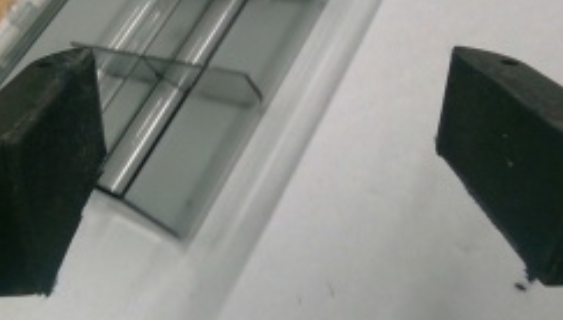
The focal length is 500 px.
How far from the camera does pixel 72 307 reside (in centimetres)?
19.5

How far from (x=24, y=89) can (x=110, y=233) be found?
129mm

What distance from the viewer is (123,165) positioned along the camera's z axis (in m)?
0.215

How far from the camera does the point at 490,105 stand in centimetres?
9.5

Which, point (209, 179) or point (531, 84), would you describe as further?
point (209, 179)

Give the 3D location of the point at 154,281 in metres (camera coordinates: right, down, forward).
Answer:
(-0.047, 0.044, 0.185)

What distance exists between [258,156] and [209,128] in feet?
0.086

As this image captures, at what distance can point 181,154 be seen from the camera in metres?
0.167

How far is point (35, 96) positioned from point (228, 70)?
9.6 cm

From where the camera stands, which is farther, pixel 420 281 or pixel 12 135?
pixel 420 281

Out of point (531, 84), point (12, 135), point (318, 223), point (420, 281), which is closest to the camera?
point (12, 135)

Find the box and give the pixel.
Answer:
(218, 19)

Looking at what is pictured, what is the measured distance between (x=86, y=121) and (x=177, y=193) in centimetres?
7.4

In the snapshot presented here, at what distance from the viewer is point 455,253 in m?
0.148

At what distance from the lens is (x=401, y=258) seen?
0.504 ft

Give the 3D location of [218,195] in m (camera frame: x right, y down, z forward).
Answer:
(-0.024, 0.013, 0.192)

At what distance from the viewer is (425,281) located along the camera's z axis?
0.148 meters

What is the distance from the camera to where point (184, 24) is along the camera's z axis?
25.5 centimetres
